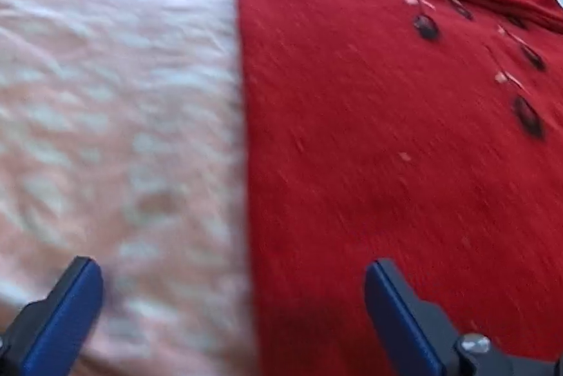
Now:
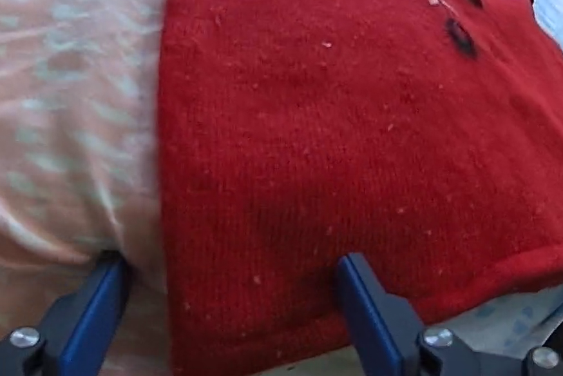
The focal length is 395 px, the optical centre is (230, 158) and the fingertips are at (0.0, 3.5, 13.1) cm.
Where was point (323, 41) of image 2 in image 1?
[402, 154]
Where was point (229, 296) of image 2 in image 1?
out of view
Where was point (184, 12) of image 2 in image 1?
[267, 140]
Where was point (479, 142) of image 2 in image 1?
[548, 239]
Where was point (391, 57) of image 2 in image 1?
[466, 159]
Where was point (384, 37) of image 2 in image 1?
[457, 137]
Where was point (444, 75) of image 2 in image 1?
[515, 170]
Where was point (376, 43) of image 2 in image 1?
[451, 146]
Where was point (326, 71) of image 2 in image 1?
[405, 189]
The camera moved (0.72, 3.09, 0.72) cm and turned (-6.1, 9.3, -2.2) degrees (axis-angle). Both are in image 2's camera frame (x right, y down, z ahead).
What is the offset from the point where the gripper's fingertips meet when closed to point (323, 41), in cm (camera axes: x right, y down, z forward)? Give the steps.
Same point in image 1: (402, 154)
Lens distortion: too large to triangulate
Depth ≈ 15.1 cm
Right of the camera ≈ 3.8 cm
Down from the camera ≈ -4.7 cm
From the fingertips = (right, down, depth) - fingertips = (3.8, -4.7, 15.1) - (0.0, 3.5, 13.1) = (3.8, -8.2, 2.0) cm
If I closed now, would that point be between the fingertips? no
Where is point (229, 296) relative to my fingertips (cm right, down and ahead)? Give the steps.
Same point in image 1: out of view, so can't triangulate
Depth ≈ 9.9 cm
Right of the camera = (x - centre x) · depth / focal length = (229 - 230) · 9.9 / 395 = 0.0 cm
Down from the camera = (y - centre y) · depth / focal length = (296 - 158) · 9.9 / 395 = 3.5 cm
From the fingertips = (right, down, depth) - fingertips = (0.0, 3.5, 9.9) - (0.0, 3.5, 13.1) = (0.0, 0.0, -3.2) cm
If I closed now, would that point be between the fingertips? maybe
